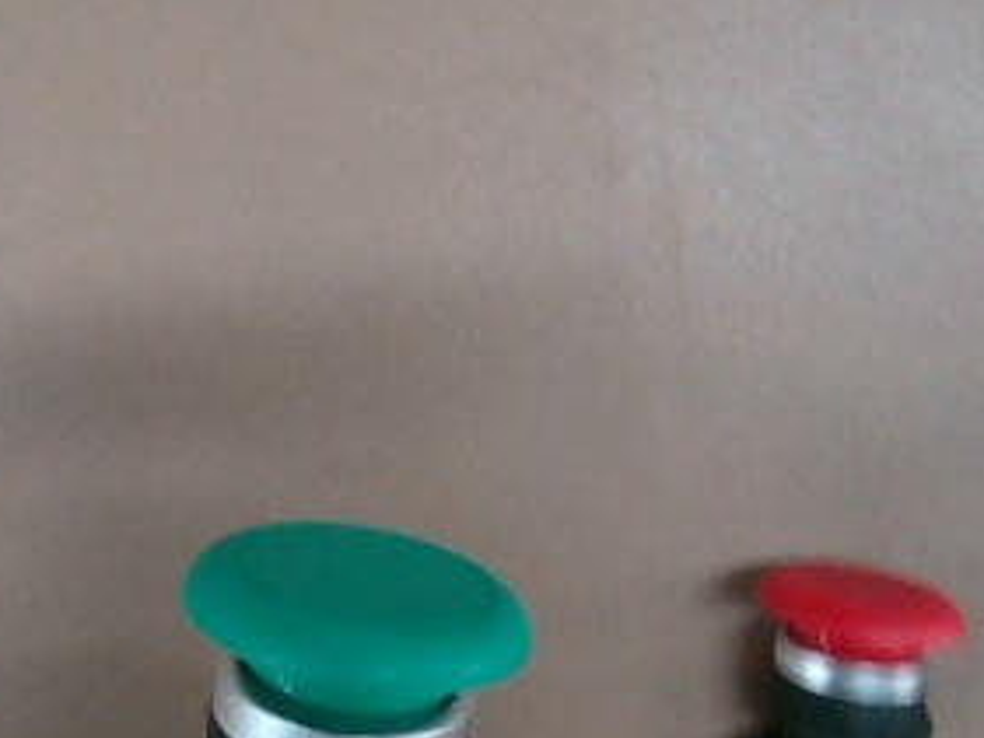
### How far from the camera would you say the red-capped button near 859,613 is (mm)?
approximately 253mm

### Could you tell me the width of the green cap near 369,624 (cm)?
approximately 3.7cm

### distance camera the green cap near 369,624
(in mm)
approximately 148mm

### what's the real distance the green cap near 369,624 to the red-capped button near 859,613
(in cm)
approximately 13.8cm

